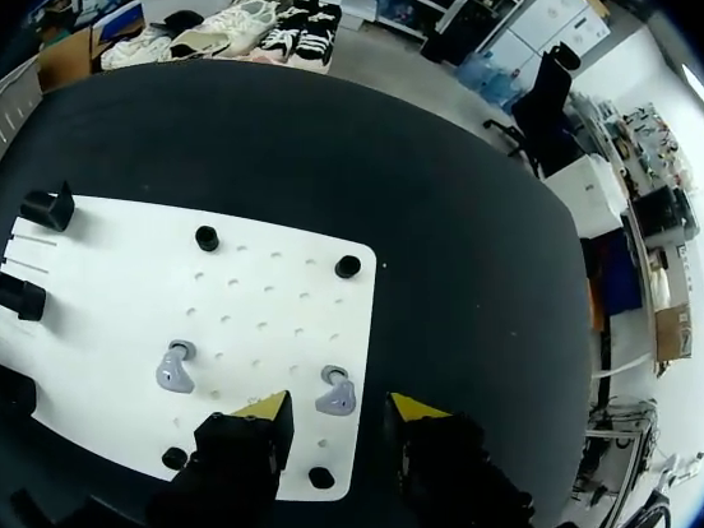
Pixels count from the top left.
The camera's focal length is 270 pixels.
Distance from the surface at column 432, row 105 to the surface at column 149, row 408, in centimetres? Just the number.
213.1
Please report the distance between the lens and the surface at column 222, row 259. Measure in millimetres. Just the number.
136
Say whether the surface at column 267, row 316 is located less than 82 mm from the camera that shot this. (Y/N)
N
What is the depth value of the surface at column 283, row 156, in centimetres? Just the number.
18.0
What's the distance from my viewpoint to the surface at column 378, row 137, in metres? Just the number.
0.219
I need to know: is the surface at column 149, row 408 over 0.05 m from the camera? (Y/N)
Y
